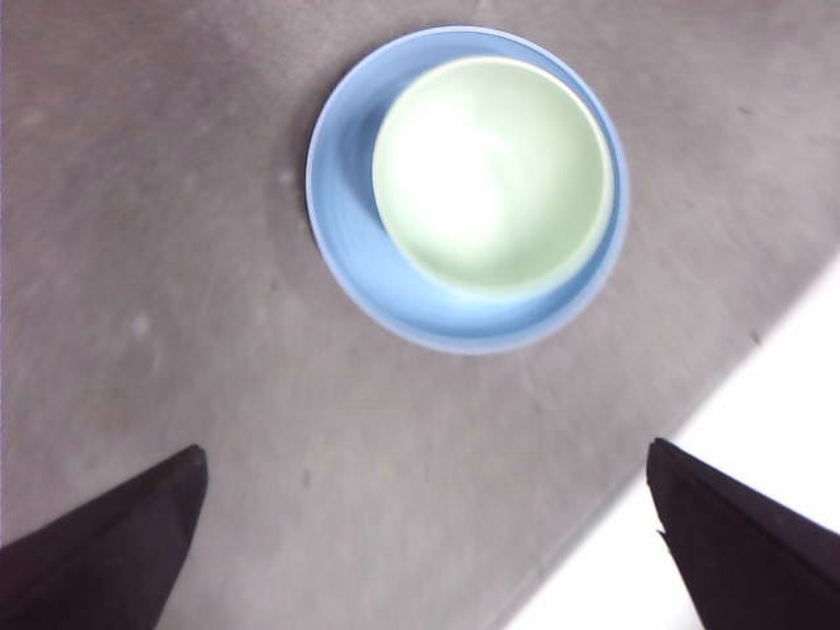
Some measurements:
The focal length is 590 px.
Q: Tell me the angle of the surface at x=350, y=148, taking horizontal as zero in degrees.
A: 29
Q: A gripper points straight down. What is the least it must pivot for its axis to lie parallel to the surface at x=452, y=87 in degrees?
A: 15
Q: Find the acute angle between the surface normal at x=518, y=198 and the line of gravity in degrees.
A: 19
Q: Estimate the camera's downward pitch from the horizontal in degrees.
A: 82
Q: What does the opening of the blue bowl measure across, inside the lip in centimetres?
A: 20
